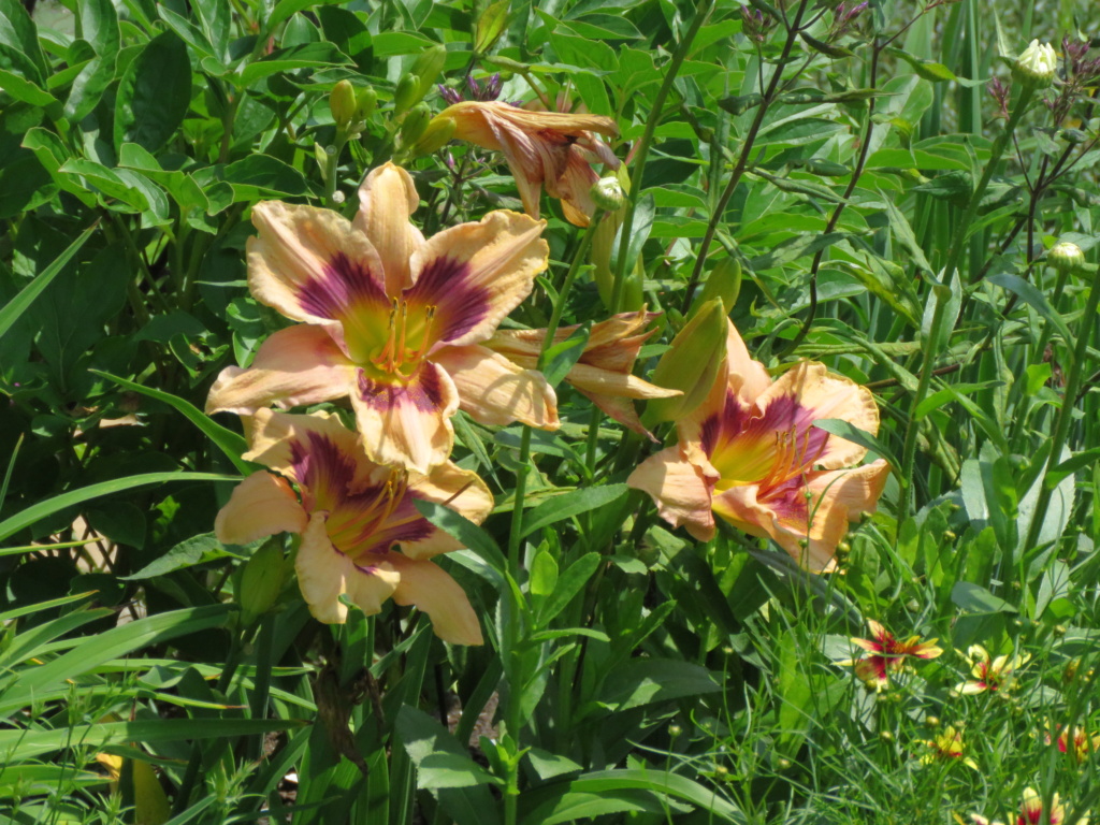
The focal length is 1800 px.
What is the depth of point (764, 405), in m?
0.882
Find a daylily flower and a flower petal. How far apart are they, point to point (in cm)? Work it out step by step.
Daylily flower: pixel (392, 321), depth: about 78.2 cm
Flower petal: pixel (285, 373), depth: about 74.3 cm
Gap in the image plane: about 4.7 cm
Depth gap = 78.2 - 74.3 = 3.9 cm
Total distance = sqrt(gap in the image plane^2 + depth gap^2) = sqrt(4.7^2 + 3.9^2) = 6.1 cm
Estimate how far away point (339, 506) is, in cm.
81.1
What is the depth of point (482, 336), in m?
0.781
